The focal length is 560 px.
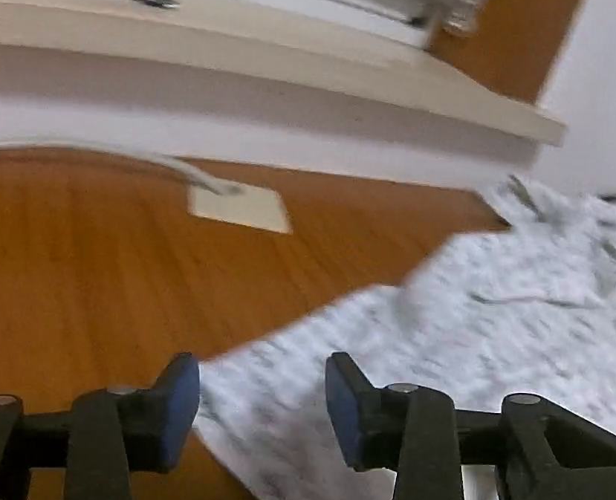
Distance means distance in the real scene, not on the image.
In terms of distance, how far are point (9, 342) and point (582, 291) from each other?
36.3cm

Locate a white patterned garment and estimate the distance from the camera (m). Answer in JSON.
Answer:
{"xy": [490, 355], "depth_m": 0.322}

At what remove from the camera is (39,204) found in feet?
0.993

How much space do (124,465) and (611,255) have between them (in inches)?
18.46

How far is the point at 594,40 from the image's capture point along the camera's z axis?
548 mm

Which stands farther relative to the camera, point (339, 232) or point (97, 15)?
point (339, 232)

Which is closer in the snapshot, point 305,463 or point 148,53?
point 305,463

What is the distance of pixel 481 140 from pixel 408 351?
328mm

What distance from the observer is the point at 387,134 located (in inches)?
19.37

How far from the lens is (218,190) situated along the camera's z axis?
38.5 centimetres

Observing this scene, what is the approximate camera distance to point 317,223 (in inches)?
15.91

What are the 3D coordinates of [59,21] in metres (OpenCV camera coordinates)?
(-0.138, -0.129, 0.274)

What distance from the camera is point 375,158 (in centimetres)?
50.2

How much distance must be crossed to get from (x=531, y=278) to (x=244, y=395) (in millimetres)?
239

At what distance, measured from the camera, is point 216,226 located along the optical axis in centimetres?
35.3

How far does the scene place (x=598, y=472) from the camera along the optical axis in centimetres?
7.0

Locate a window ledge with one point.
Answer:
[103, 36]

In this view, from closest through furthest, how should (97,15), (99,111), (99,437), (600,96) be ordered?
(99,437), (97,15), (99,111), (600,96)

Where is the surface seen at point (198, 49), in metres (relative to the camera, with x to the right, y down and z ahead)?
(-0.066, -0.123, 0.324)
